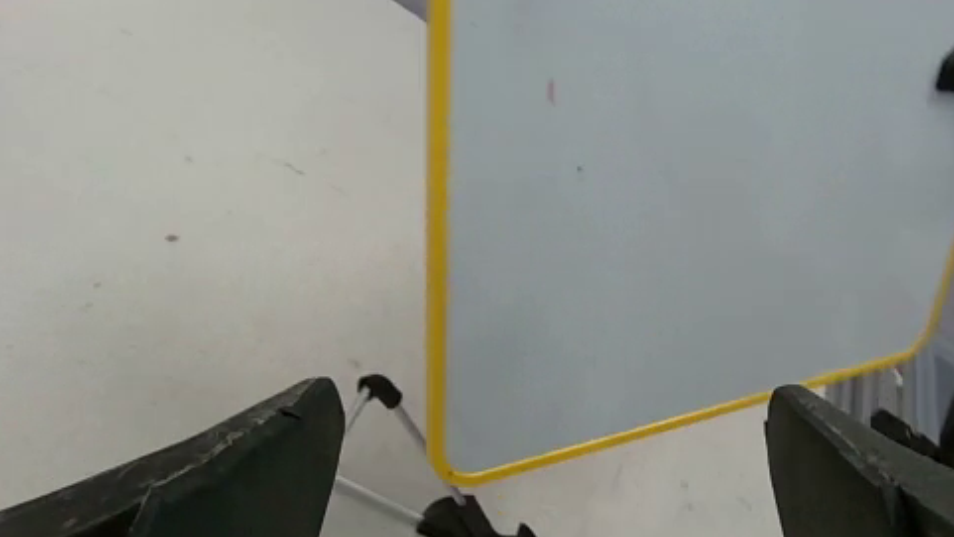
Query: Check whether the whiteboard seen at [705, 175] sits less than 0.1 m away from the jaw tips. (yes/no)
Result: no
